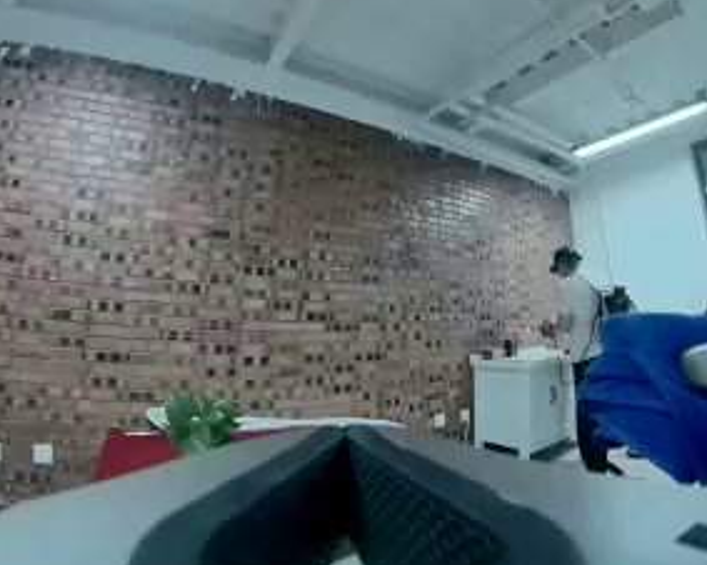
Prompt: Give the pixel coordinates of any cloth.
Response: column 668, row 393

